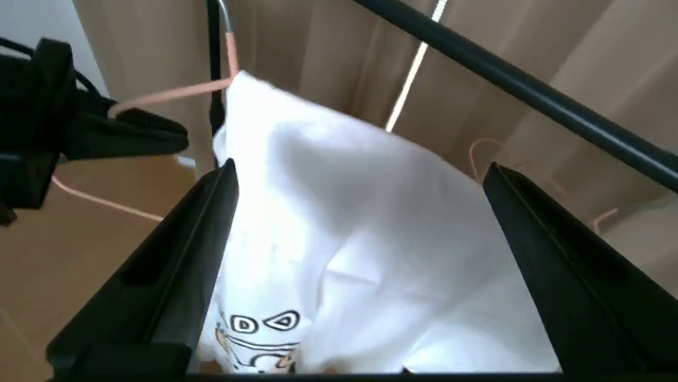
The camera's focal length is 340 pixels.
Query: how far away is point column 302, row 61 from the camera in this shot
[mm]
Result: 709 millimeters
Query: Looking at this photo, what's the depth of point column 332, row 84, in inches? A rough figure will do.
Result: 28 inches
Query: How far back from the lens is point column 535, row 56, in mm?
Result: 459 millimeters
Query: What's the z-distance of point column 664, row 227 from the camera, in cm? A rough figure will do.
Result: 47 centimeters
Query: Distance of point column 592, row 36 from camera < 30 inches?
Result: yes
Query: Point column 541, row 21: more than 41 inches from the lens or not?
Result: no
